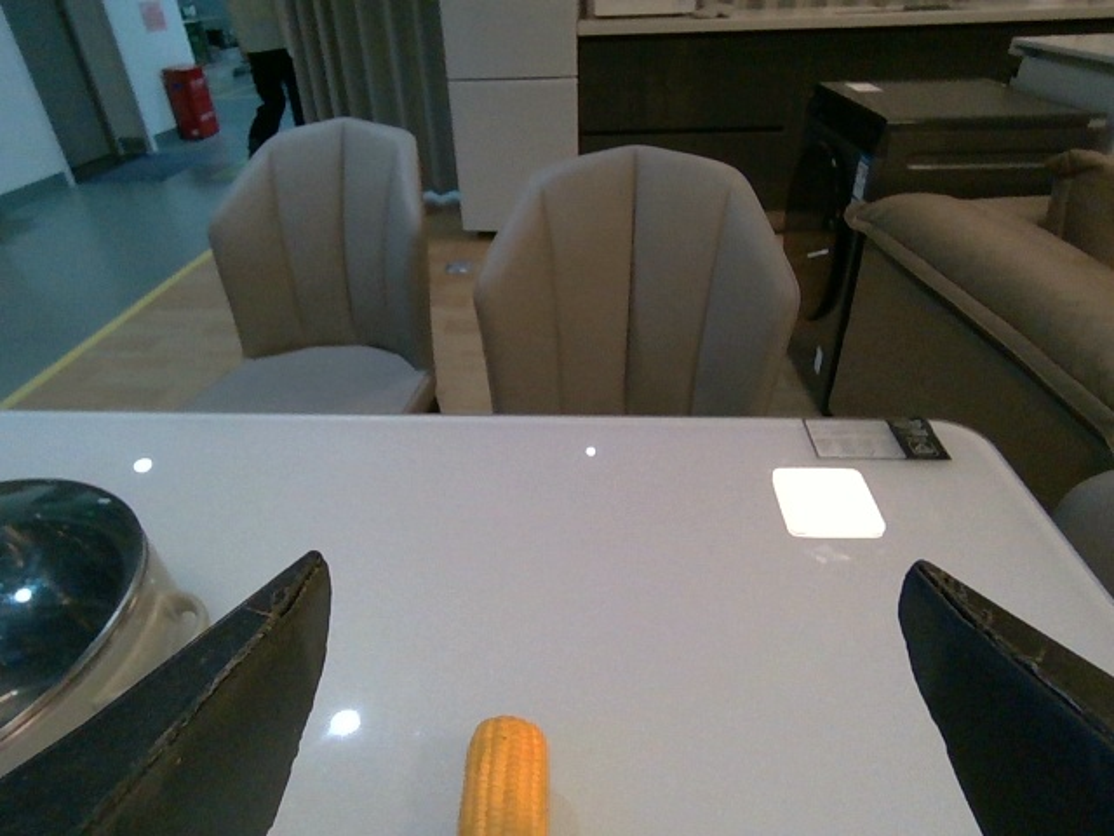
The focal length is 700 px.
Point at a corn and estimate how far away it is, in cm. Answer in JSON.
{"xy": [507, 774], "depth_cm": 36.9}
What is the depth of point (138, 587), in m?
0.39
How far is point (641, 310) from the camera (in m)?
1.03
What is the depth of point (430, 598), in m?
0.57
